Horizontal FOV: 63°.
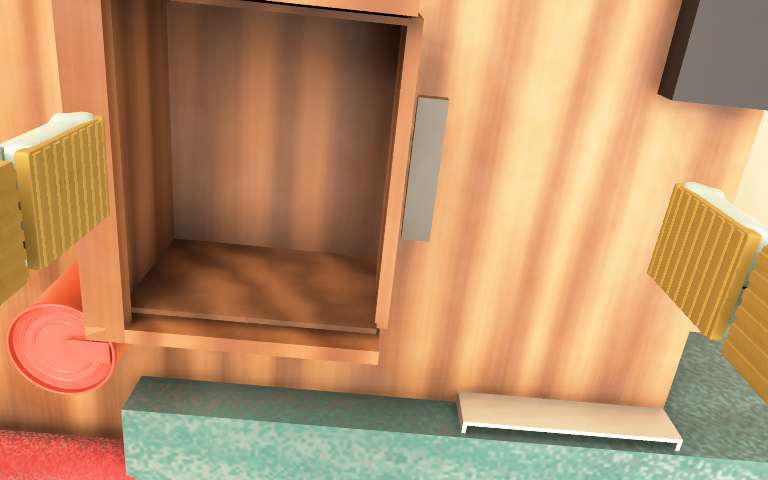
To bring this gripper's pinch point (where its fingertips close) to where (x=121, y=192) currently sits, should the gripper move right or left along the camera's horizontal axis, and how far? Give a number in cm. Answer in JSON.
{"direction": "left", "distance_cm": 12.6}

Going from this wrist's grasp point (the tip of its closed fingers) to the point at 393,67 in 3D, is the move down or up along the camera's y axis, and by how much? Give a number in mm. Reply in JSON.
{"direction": "up", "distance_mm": 88}

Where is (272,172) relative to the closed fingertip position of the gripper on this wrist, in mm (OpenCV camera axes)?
(-72, -29, 195)

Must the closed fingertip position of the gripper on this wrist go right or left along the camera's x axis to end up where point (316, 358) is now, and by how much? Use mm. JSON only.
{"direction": "left", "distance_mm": 37}

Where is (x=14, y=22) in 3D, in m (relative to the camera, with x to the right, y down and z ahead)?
(-0.220, -0.130, 0.374)

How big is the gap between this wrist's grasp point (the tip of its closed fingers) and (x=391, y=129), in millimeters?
171

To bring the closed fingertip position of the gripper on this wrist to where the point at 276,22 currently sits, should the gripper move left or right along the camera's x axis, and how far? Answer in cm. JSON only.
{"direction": "left", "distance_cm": 6.3}

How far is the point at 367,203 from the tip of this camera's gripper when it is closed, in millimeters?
203

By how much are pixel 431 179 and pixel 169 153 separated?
0.166 metres

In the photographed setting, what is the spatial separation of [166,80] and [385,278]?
17.6cm

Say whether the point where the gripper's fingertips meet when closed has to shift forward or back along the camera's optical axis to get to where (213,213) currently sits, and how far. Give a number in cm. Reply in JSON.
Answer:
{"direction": "forward", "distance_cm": 20.6}

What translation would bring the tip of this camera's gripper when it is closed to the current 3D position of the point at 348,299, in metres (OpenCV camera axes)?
(-0.022, 0.048, 0.161)

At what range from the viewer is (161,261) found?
0.380 metres

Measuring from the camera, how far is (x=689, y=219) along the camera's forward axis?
0.185 meters

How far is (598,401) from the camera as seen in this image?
482mm

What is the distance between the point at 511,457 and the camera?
0.452 m

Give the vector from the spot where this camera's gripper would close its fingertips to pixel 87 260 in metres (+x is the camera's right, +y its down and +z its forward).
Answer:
(-0.145, 0.023, 0.103)

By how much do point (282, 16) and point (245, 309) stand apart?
0.549 ft

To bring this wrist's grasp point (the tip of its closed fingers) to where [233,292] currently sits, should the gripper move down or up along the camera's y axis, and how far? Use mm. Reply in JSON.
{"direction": "down", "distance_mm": 43}

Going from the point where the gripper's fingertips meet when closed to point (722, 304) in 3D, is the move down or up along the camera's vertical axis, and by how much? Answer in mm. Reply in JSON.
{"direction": "down", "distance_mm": 31}
